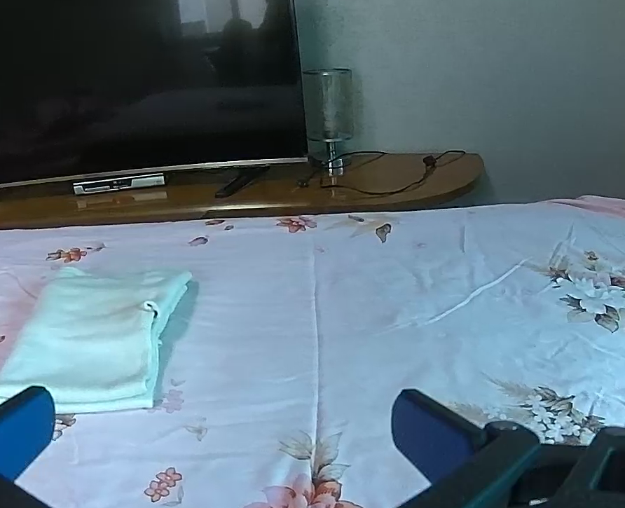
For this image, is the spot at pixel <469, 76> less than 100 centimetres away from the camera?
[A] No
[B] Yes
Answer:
[A]
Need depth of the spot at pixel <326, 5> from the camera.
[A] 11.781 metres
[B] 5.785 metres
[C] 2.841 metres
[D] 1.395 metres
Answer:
[D]
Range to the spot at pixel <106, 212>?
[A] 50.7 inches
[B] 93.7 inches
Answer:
[A]
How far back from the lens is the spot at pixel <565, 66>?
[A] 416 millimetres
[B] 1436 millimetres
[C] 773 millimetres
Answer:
[B]
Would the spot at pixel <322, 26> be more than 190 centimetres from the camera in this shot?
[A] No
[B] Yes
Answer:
[A]
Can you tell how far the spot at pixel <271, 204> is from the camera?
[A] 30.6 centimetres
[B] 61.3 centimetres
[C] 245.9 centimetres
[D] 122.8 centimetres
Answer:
[D]
